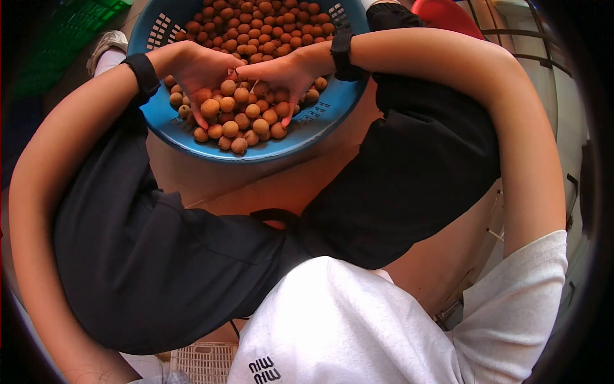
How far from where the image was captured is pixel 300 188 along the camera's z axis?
1.375 feet

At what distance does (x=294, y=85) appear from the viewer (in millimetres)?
251

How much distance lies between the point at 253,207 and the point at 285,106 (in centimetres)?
23.5

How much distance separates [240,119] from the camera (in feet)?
0.821

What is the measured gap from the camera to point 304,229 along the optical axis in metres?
0.375

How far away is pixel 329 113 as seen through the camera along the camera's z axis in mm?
276

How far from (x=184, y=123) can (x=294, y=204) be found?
27.3 centimetres

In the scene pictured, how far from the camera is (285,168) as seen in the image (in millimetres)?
410

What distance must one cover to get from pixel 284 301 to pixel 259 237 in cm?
13.2

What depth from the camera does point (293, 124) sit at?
1.031ft

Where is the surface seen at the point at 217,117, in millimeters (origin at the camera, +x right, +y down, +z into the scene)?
(-108, -102, 248)

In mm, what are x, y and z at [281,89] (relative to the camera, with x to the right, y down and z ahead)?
(-20, -149, 264)

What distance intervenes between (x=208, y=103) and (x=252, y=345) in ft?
0.892

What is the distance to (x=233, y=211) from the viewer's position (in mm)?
420

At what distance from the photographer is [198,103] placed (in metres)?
0.221

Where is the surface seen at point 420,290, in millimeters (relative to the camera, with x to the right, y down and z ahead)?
(754, 595, 886)
